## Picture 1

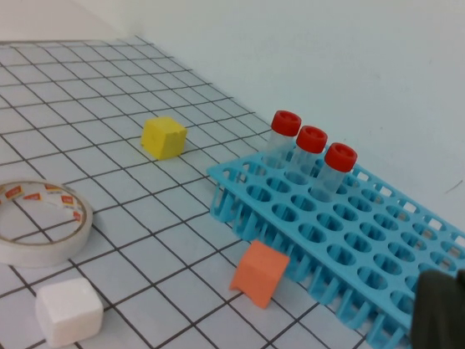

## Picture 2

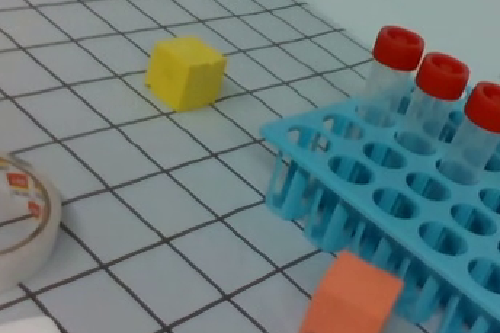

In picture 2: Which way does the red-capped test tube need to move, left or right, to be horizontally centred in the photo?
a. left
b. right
a.
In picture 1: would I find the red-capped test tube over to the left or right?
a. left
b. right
b.
